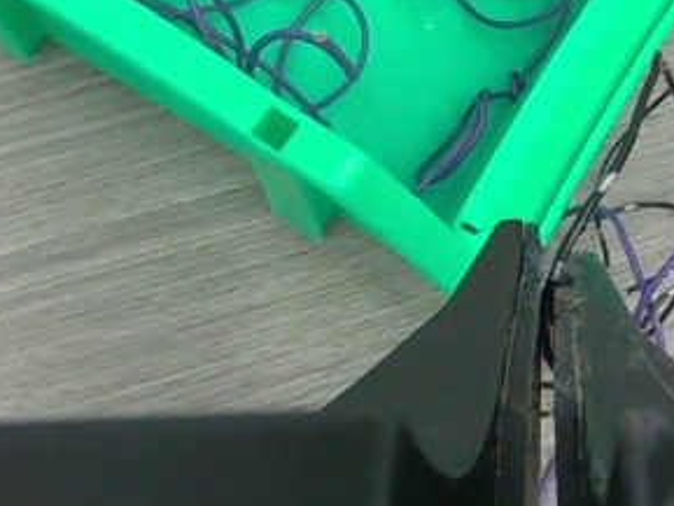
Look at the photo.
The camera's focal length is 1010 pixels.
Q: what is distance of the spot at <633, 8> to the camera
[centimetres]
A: 24.0
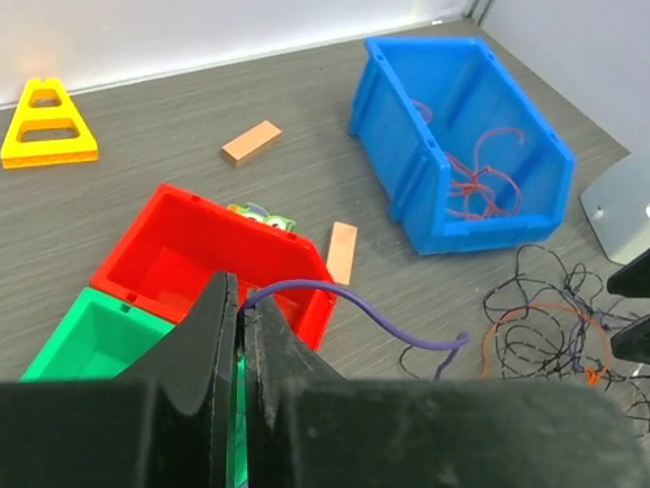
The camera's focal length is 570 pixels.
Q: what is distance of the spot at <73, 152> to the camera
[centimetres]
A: 55.4
